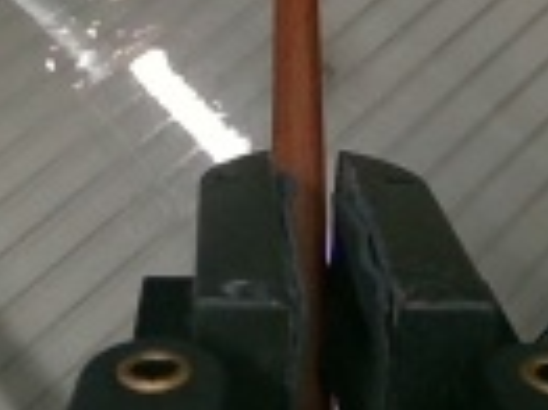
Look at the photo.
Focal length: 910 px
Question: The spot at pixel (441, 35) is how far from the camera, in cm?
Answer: 22.6 cm

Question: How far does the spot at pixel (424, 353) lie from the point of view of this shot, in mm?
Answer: 74 mm

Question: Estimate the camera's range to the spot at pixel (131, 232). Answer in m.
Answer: 0.205 m

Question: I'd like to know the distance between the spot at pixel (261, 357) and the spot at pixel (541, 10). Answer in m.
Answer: 0.181 m

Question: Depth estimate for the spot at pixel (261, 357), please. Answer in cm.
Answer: 7.4 cm

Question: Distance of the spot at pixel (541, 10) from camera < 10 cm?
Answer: No

